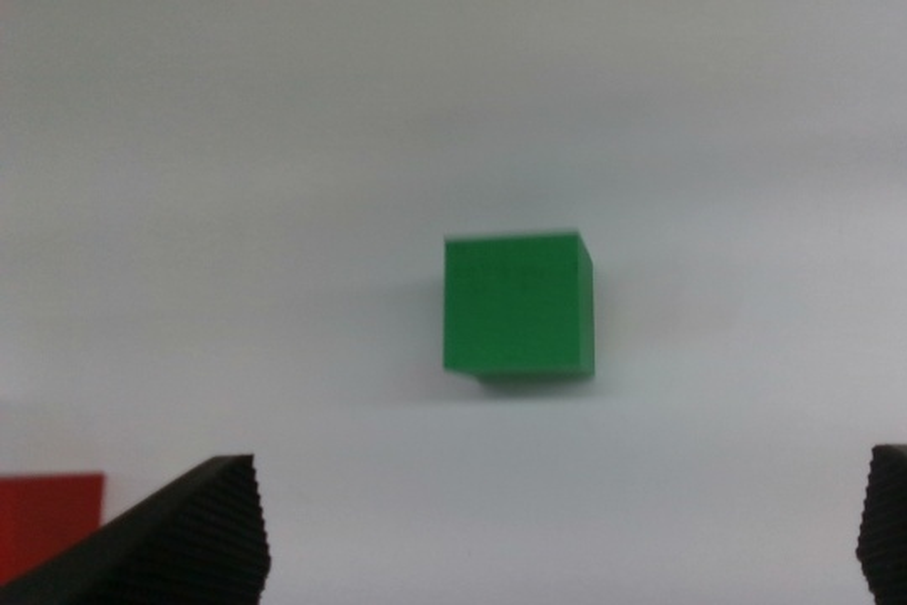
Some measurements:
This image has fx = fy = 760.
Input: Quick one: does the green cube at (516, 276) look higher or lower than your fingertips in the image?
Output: Higher.
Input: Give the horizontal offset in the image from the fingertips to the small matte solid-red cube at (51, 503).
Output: Left 8 in.
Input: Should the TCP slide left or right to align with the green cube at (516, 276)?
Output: Left.
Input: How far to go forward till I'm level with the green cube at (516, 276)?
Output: 6 in.
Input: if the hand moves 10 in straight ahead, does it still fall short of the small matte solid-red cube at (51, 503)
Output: No.
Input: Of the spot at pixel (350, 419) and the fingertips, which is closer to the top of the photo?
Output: The spot at pixel (350, 419).
